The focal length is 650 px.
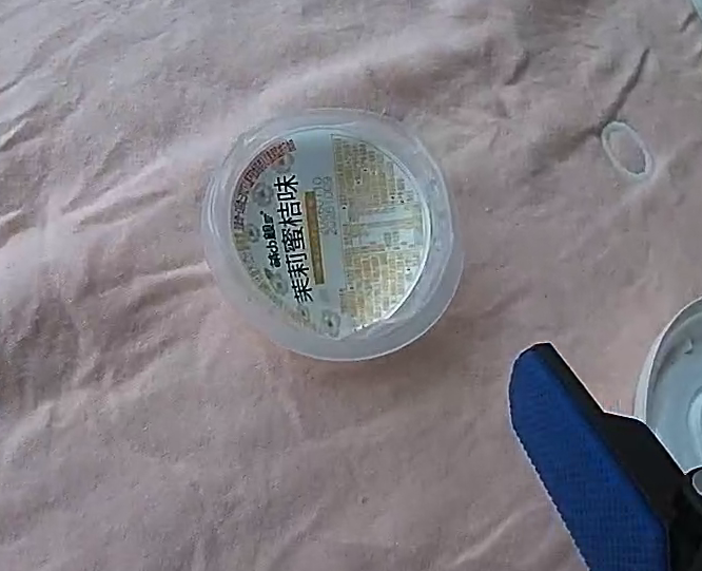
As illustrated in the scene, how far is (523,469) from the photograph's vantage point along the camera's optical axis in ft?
0.627

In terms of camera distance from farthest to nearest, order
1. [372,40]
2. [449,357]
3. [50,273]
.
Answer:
[372,40] > [449,357] > [50,273]

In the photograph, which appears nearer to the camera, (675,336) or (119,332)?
(119,332)

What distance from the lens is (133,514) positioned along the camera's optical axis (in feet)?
0.525

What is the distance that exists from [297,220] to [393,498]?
84mm

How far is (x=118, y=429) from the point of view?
16.7cm

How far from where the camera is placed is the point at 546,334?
20.8 cm

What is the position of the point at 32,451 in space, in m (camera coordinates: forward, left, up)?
(0.158, 0.084, -0.048)

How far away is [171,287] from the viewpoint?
182 millimetres

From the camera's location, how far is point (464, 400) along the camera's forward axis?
194 millimetres

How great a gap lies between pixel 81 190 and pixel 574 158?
7.00 inches

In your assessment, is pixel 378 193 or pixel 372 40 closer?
pixel 378 193

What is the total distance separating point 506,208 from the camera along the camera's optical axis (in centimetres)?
22.0

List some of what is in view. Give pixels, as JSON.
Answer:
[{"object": "clear jelly cup", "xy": [332, 235]}]

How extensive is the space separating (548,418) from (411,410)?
0.288ft

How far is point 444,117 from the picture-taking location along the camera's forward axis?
22.7 cm

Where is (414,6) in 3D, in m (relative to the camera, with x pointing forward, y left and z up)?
(0.243, -0.028, 0.110)

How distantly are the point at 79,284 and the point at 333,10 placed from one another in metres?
0.140
